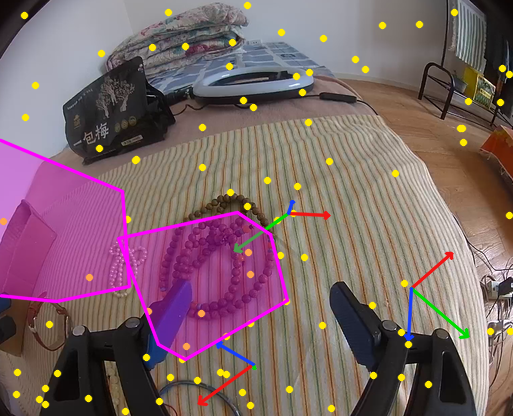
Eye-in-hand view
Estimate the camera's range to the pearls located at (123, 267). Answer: Around 166mm.
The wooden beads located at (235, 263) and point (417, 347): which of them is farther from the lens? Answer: Looks like the wooden beads located at (235, 263).
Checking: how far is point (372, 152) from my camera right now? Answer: Estimated at 215mm.
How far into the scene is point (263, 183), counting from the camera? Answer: Around 204mm.
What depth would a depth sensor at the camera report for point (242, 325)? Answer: 129mm or so.
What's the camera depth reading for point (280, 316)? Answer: Around 129mm.
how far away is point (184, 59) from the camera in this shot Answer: Roughly 797mm.
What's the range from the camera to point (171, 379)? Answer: Roughly 104mm from the viewpoint.
